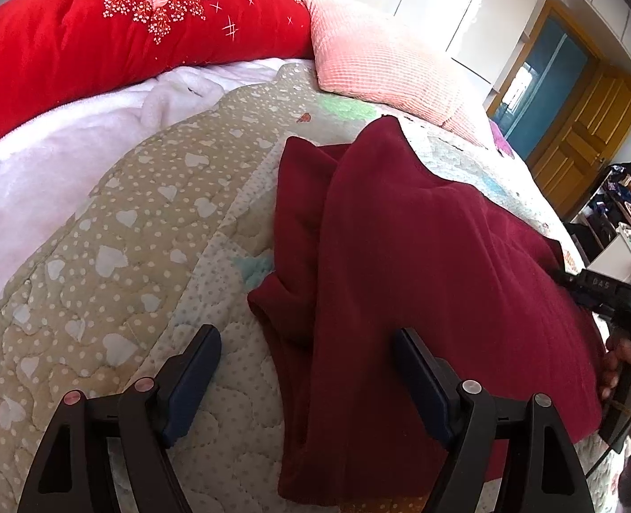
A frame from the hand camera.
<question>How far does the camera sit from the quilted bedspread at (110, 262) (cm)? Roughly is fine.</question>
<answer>11 cm.</answer>
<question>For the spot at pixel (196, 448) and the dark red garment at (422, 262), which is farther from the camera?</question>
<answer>The dark red garment at (422, 262).</answer>
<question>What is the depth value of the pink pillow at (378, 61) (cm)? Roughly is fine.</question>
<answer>33 cm.</answer>
